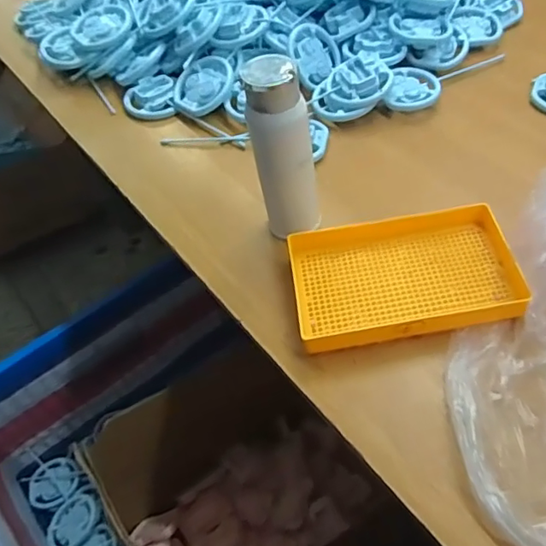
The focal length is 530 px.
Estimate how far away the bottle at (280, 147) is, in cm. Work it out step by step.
Edges: (264, 55), (299, 232)
Actual size ≈ 20.4 cm
Size in pixels = √((299 − 264)² + (232 − 55)²) = 180 px
Distance = focal length × actual size / size in pixels = 530 × 20.4 / 180 = 60.1 cm
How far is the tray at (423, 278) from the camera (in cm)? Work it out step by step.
Edges: (294, 298), (515, 259)
Actual size ≈ 25.4 cm
Size in pixels = √((515 − 294)² + (298 − 259)²) = 224 px
Distance = focal length × actual size / size in pixels = 530 × 25.4 / 224 = 60.1 cm
